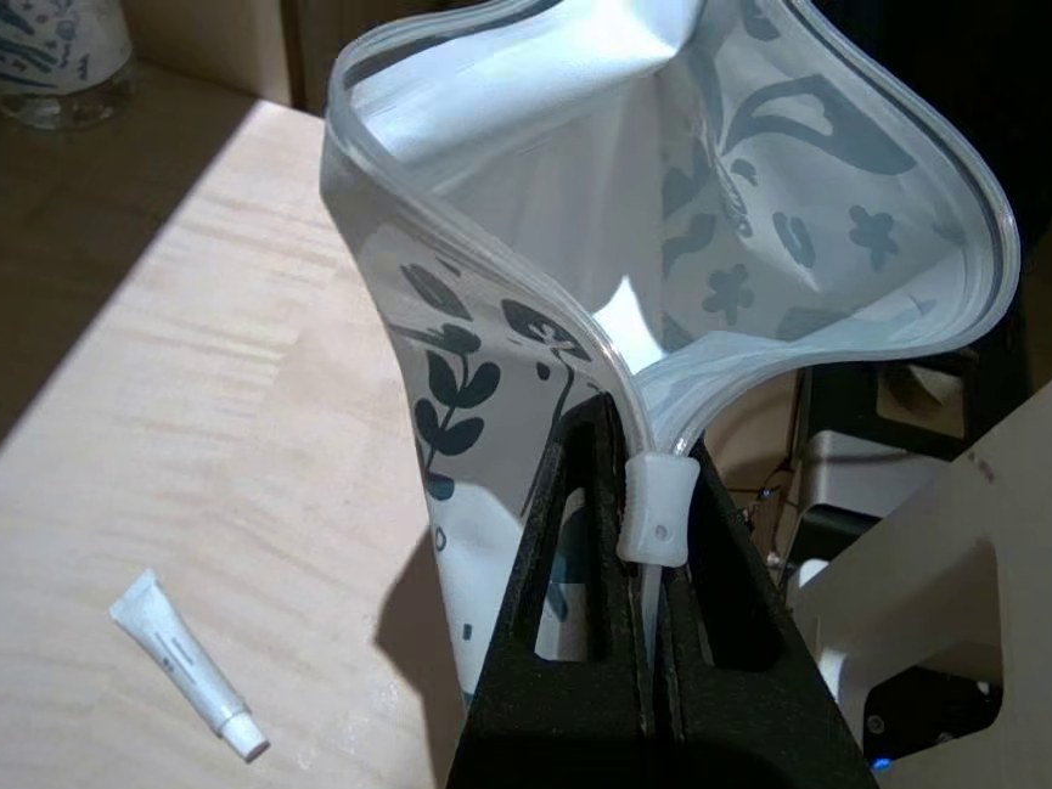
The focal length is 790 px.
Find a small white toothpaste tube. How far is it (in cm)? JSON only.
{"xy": [187, 665], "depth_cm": 26.2}
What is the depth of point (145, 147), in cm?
36.8
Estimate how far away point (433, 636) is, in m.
0.28
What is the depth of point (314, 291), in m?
0.35
